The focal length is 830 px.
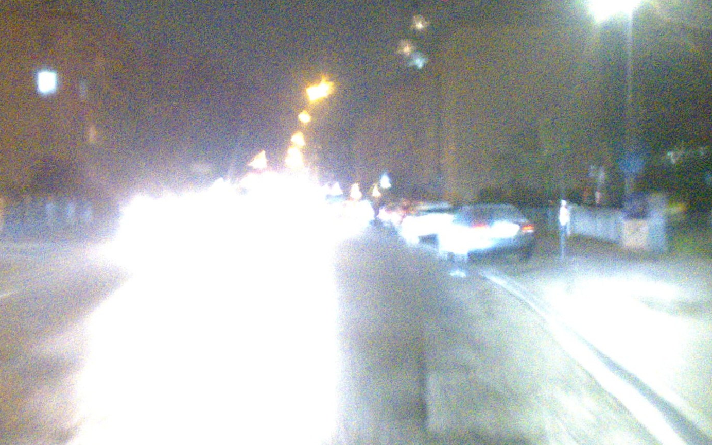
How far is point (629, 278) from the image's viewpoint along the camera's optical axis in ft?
57.2

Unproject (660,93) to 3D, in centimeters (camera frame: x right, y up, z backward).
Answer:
(910, 366, -2451)

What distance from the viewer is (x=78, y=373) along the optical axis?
7536 mm

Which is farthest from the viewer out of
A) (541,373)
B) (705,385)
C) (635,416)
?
(541,373)

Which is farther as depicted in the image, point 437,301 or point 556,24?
point 556,24

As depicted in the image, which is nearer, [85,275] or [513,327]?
[513,327]

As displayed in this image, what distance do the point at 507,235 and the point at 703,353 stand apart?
514 inches

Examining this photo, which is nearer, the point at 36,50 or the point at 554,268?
the point at 554,268

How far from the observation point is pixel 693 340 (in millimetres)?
9045

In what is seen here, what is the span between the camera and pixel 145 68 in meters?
47.7

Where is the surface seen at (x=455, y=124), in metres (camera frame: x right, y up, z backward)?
(8.17, 7.66, -67.95)

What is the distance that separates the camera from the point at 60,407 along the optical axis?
258 inches

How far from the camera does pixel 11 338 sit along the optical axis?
9338 millimetres

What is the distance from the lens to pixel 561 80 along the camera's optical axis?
223 feet

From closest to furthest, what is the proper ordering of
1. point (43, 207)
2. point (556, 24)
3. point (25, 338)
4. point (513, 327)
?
point (25, 338) → point (513, 327) → point (43, 207) → point (556, 24)

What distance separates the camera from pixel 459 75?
222ft

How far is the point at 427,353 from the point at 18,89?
2276 inches

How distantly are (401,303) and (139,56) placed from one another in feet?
126

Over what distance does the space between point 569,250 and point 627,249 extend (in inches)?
177

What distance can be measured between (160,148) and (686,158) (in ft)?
110

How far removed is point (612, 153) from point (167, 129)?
31803 mm

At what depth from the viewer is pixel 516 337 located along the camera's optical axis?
9.54m

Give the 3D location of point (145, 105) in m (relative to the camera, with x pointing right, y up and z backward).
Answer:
(-12.27, 6.50, -48.57)
